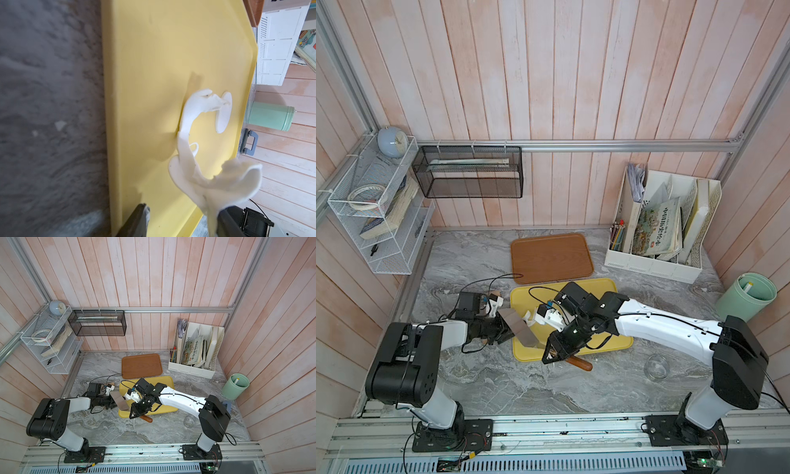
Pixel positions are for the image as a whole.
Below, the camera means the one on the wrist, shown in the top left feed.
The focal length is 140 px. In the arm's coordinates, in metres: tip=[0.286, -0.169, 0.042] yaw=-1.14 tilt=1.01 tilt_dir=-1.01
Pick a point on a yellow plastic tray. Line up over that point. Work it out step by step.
Yellow plastic tray: at (155, 53)
Going straight down, the gripper lands at: (148, 190)
Offset right in the picture: about 0.009 m
Offset up in the picture: about 0.089 m
Picture right, in the arm's axes = (cos(yaw), sin(yaw)) = (cos(-1.14), sin(-1.14)) = (0.418, -0.909)
Picture up, in the arm's axes = (-sin(yaw), cos(yaw)) = (0.909, 0.418)
Move = offset right * picture right + offset up * picture up = 0.009 * (0.418, -0.909) + 0.089 * (0.909, 0.418) = (0.085, 0.029) m
Target = tip + move = (0.286, -0.169) + (0.085, 0.029) = (0.371, -0.140) m
Distance to move = sqrt(0.085^2 + 0.029^2) = 0.090 m
Lined up to begin with (within 0.02 m)? 0.090 >= 0.02, so no
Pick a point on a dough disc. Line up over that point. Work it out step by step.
Dough disc: at (224, 112)
Going straight down, the gripper lands at: (148, 190)
Offset right in the picture: about 0.159 m
Offset up in the picture: about 0.024 m
Picture right, in the arm's axes = (cos(yaw), sin(yaw)) = (cos(-1.14), sin(-1.14)) = (0.418, -0.909)
Picture up, in the arm's axes = (-sin(yaw), cos(yaw)) = (0.909, 0.418)
Move = offset right * picture right + offset up * picture up = 0.159 * (0.418, -0.909) + 0.024 * (0.909, 0.418) = (0.088, -0.134) m
Target = tip + move = (0.286, -0.169) + (0.088, -0.134) = (0.374, -0.303) m
Distance to move = sqrt(0.088^2 + (-0.134)^2) = 0.160 m
Lined up to begin with (within 0.02 m)? 0.160 >= 0.02, so no
